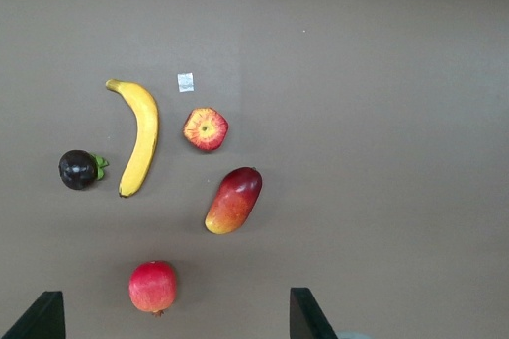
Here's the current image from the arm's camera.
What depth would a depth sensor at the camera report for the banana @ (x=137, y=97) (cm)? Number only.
60.7
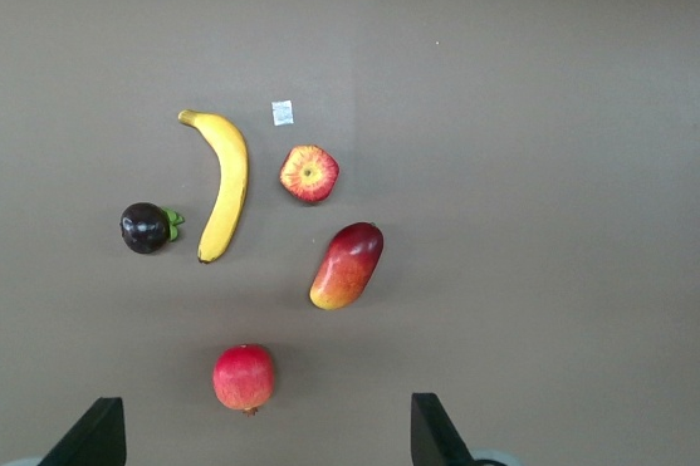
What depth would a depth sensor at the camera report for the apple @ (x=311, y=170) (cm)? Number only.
56.8
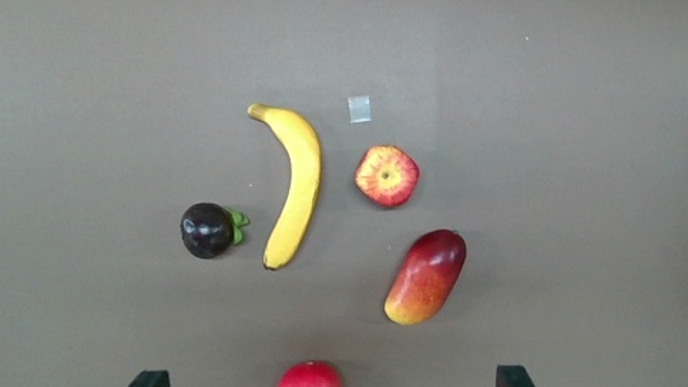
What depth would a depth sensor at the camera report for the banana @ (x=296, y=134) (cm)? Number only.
62.4
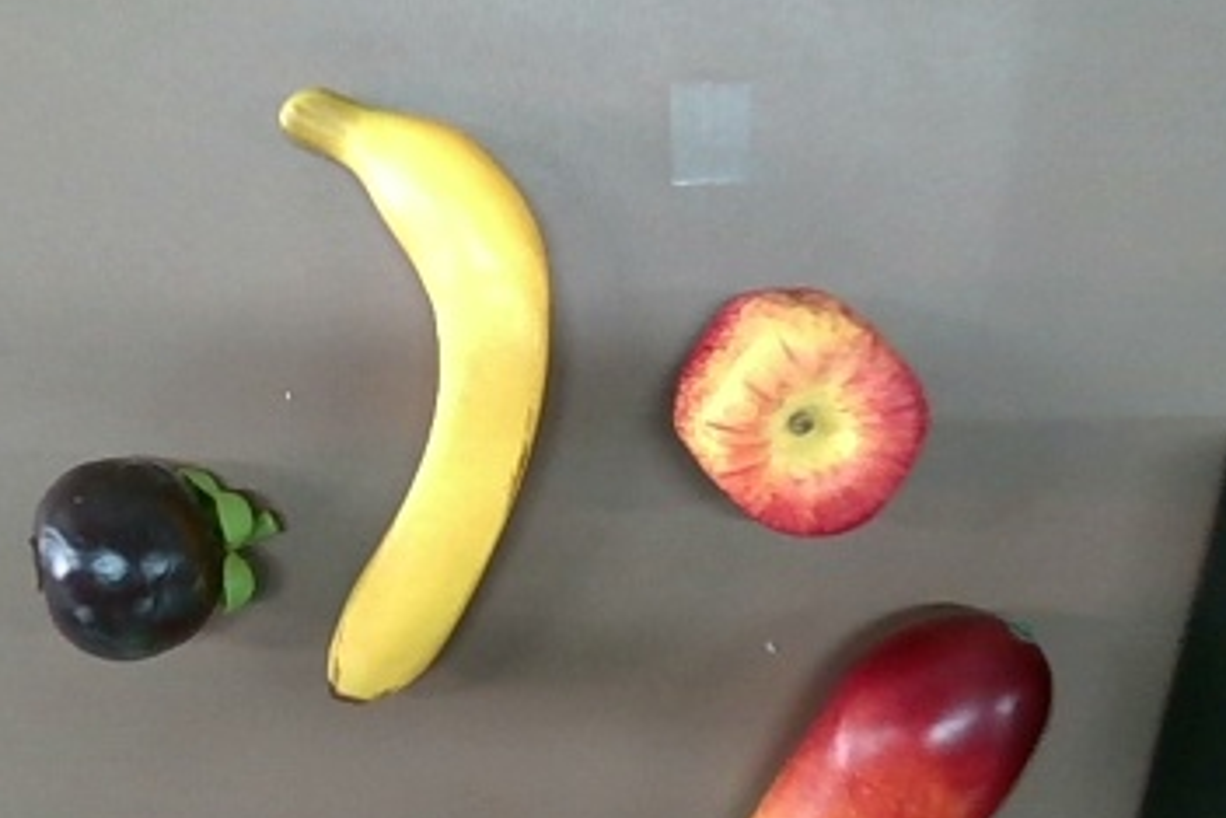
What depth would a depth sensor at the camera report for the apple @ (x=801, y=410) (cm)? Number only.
37.5
